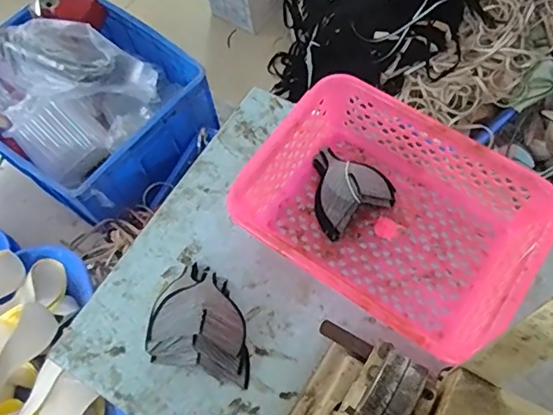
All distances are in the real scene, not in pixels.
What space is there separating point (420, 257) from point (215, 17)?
5.388 feet

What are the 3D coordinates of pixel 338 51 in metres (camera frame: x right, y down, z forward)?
(0.199, -0.503, 1.640)

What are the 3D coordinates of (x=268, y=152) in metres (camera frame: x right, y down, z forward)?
(-0.010, -0.072, 0.674)

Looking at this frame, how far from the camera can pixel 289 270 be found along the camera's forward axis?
706 mm

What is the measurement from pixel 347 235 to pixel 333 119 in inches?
6.95

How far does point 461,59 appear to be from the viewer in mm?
1545

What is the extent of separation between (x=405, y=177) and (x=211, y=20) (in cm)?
153.9

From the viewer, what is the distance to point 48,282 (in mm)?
1184

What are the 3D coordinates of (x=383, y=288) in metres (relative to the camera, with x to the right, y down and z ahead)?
(0.145, 0.109, 0.683)

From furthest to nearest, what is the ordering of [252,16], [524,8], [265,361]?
[252,16] > [524,8] > [265,361]

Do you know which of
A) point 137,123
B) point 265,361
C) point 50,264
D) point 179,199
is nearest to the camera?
point 265,361

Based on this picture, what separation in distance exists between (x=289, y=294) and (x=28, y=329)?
2.183 feet

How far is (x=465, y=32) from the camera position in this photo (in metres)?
1.56

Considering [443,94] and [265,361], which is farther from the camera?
[443,94]

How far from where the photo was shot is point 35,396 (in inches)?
39.48

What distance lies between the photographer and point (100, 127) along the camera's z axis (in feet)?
4.68

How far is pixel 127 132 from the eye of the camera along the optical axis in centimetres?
141.1

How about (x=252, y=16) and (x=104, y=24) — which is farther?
(x=252, y=16)

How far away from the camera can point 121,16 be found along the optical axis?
151.2cm

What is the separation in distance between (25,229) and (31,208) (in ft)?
0.24

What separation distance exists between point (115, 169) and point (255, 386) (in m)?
0.85

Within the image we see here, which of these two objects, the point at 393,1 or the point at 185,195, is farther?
the point at 393,1

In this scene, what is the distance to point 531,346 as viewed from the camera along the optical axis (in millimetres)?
195
